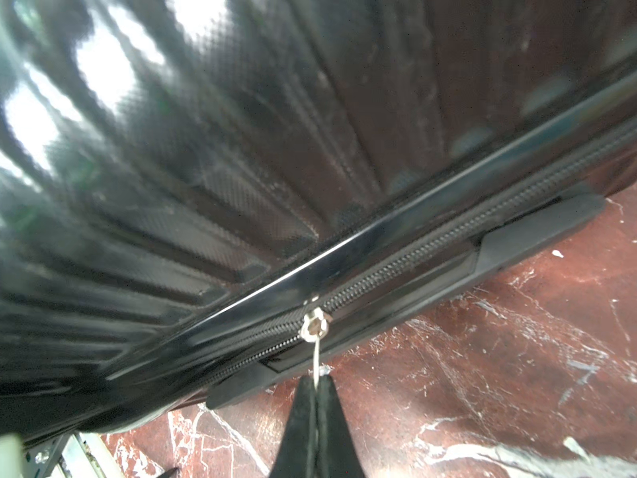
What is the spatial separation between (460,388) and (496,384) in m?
0.021

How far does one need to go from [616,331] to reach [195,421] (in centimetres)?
32.0

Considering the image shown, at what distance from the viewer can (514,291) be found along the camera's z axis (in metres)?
0.181

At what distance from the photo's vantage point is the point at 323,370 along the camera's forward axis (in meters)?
0.216

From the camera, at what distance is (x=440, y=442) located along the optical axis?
0.557ft

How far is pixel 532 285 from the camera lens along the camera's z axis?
0.178 m

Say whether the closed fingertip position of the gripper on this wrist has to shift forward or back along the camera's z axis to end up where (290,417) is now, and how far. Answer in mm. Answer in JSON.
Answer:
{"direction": "back", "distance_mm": 21}

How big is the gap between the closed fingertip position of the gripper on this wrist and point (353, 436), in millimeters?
128

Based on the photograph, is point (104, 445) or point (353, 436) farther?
point (104, 445)

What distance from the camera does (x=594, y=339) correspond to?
0.513 feet

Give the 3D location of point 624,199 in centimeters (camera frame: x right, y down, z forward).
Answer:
(19.3, -2.3, 17.2)

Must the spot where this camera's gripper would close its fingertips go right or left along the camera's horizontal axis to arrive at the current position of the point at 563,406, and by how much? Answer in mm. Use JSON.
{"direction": "right", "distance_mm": 138}

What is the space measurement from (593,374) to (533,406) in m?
0.035

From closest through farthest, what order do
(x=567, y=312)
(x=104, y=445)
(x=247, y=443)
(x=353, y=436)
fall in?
(x=567, y=312), (x=353, y=436), (x=247, y=443), (x=104, y=445)

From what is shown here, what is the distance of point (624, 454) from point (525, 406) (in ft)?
0.131

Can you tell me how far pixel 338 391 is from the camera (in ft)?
0.675

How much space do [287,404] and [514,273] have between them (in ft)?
0.631

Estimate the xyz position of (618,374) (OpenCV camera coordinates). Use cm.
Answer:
(16.2, 6.8, 14.8)

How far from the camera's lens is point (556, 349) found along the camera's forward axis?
16.2cm

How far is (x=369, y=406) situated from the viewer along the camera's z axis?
19.4 cm

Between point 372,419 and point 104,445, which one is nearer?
point 372,419

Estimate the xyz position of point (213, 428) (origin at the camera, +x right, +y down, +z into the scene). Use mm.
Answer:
(-94, 158, 241)

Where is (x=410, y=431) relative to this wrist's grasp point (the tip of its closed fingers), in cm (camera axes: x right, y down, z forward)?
(6.1, 6.8, 8.3)

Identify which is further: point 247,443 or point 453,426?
point 247,443

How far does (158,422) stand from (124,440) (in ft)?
0.169

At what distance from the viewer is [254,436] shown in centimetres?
22.3

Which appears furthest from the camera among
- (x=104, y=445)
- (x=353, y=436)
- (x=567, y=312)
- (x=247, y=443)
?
(x=104, y=445)
